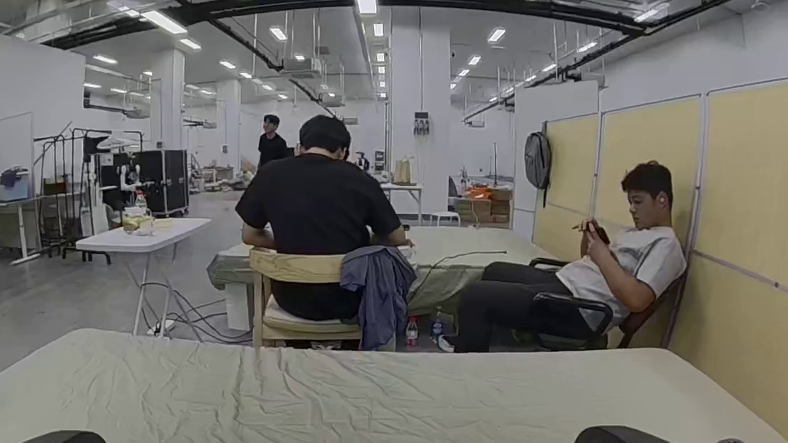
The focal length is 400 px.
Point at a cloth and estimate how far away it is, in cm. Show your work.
Location: (378, 272)
Edges: (367, 247), (397, 337)
Size in the image = sqrt((397 - 367)^2 + (337 - 247)^2) = 95 px
Physical size: about 33.4 cm
Distance = focal length * physical size / size in the image = 400 * 33.4 / 95 = 140.6 cm
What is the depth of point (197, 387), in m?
0.89
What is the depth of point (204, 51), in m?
7.39
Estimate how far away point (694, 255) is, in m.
1.23
